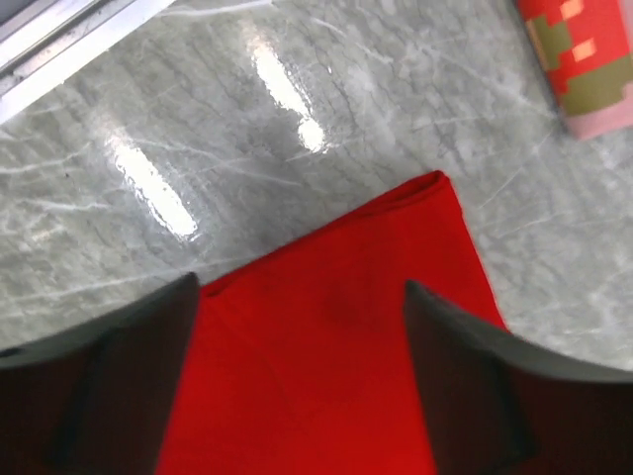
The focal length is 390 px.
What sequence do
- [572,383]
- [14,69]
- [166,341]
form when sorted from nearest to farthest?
[572,383], [166,341], [14,69]

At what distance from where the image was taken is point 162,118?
0.20m

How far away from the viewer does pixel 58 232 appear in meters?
0.21

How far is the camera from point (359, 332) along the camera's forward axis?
0.24 m

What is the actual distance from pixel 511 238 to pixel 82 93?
0.824 ft

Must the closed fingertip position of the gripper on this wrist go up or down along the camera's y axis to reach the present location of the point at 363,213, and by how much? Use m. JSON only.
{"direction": "up", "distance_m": 0.033}

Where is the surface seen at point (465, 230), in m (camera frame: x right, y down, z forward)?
(0.087, -0.006, 0.225)

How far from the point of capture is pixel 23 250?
0.21m

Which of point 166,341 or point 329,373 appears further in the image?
point 329,373

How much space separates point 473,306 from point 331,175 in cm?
12.0

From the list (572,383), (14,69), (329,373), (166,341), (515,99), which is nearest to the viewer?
(572,383)

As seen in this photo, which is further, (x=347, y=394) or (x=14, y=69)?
(x=347, y=394)

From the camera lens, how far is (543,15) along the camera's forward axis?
18.5cm

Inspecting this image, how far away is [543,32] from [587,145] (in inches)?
2.99

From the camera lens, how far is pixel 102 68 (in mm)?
188

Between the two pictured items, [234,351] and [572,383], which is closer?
[572,383]

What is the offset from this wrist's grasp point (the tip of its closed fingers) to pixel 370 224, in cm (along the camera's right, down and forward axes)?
(3.7, -2.7, 7.2)

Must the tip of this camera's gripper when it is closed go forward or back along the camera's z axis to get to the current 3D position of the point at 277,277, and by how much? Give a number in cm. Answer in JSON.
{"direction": "forward", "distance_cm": 7.4}

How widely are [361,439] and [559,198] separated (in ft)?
0.66

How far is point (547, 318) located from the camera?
25.5 centimetres

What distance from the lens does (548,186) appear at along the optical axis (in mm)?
229

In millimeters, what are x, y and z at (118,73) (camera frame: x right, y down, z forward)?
(-97, -82, 190)

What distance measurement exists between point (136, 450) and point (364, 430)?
19.0 cm

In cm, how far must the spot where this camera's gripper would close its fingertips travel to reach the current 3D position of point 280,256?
7.3

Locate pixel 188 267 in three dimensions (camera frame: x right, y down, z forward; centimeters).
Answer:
(-7.2, 1.6, 22.0)

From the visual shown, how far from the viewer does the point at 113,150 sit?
199 millimetres

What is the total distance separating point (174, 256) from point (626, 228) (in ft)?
0.91
